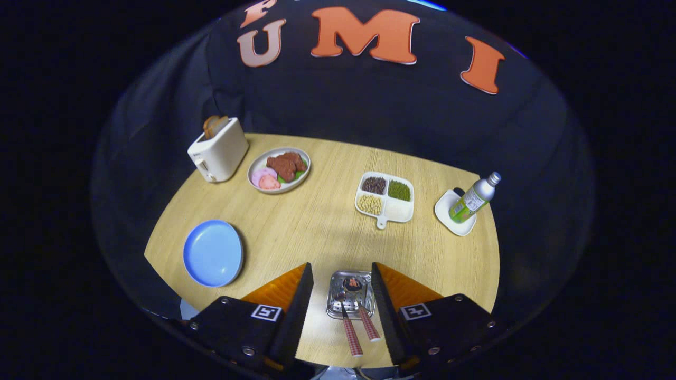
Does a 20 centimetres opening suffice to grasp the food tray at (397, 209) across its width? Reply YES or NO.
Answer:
YES
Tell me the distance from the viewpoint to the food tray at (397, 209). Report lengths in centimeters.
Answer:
roughly 40.7 centimetres
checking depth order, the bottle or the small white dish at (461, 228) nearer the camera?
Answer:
the bottle
